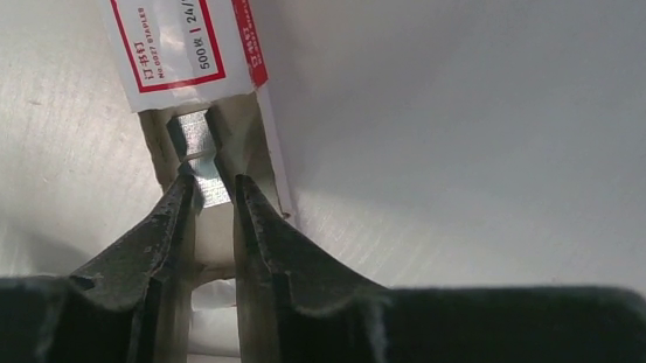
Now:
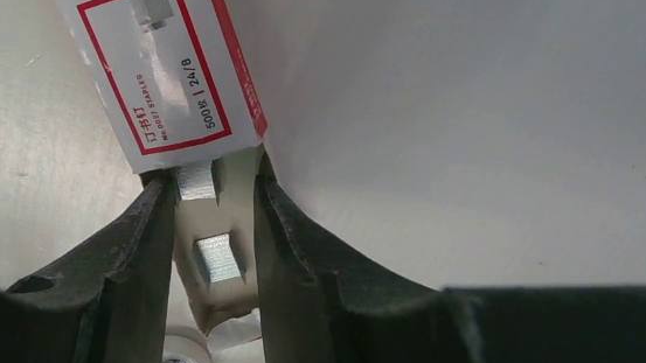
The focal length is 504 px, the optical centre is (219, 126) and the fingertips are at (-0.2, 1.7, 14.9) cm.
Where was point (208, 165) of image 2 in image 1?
[202, 110]
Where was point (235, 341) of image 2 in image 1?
[218, 303]
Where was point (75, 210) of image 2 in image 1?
[79, 146]
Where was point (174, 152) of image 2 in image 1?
[169, 91]
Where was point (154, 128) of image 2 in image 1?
[152, 65]
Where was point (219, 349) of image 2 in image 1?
[202, 309]
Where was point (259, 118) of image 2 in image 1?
[258, 68]
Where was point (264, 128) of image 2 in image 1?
[262, 81]
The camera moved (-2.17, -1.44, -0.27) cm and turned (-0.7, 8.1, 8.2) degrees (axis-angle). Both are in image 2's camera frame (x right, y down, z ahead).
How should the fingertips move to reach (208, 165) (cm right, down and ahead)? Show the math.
Match in image 1: (202, 110)
Lens distortion: small
Corrected for the turn = (202, 110) rotated by (0.7, -8.1, -8.2) degrees = (127, 111)
Disparity in x = 127 - 208 = -81 px
Pixels from centre = 127 - 219 = -92 px
Depth = (focal length * move right - pixels from centre * move ahead) / disparity = (504 * (-2.17) - (-92) * (-0.27)) / (-81) = (-1093.68 - 24.84) / (-81) = -1118.52 / (-81) = 13.8 cm
Right of the camera = (x - centre x) * depth / focal length = (208 - 219) * 13.8 / 504 = -0.3 cm
Down from the camera = (y - centre y) * depth / focal length = (165 - 126) * 13.8 / 504 = 1.1 cm
From the fingertips = (right, down, depth) - fingertips = (-0.3, 1.1, 13.8) - (-0.2, 1.7, 14.9) = (-0.1, -0.6, -1.1) cm
Would closing now pinch that exact spot? maybe
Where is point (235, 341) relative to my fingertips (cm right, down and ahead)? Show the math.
Match in image 1: (218, 303)
Lens distortion: small
Corrected for the turn = (218, 303) rotated by (0.7, -8.1, -8.2) degrees = (172, 301)
Disparity in x = 172 - 235 = -63 px
Pixels from centre = 172 - 219 = -47 px
Depth = (focal length * move right - pixels from centre * move ahead) / disparity = (504 * (-2.17) - (-47) * (-0.27)) / (-63) = (-1093.68 - 12.69) / (-63) = -1106.37 / (-63) = 17.6 cm
Right of the camera = (x - centre x) * depth / focal length = (235 - 219) * 17.6 / 504 = 0.6 cm
Down from the camera = (y - centre y) * depth / focal length = (341 - 126) * 17.6 / 504 = 7.5 cm
From the fingertips = (right, down, depth) - fingertips = (0.6, 7.5, 17.6) - (-0.2, 1.7, 14.9) = (0.8, 5.8, 2.7) cm
Would closing now pinch that exact spot? no
